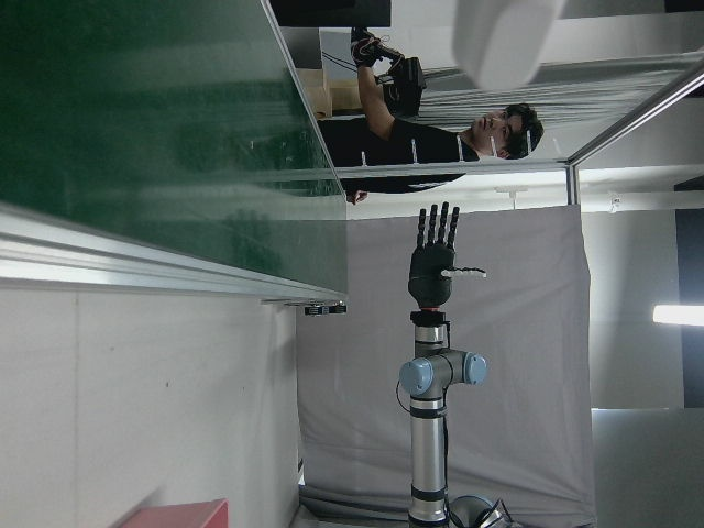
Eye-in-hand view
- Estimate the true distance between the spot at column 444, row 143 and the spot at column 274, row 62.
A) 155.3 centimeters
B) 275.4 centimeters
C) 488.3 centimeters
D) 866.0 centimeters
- A)
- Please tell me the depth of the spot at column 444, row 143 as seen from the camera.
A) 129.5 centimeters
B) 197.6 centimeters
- B)
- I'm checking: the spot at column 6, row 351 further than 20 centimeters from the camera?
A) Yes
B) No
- A)
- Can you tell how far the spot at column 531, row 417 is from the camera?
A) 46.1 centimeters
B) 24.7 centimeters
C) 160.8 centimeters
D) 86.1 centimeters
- C)
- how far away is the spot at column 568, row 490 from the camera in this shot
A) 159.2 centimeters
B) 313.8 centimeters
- A)
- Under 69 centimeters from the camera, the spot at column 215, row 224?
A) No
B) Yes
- B)
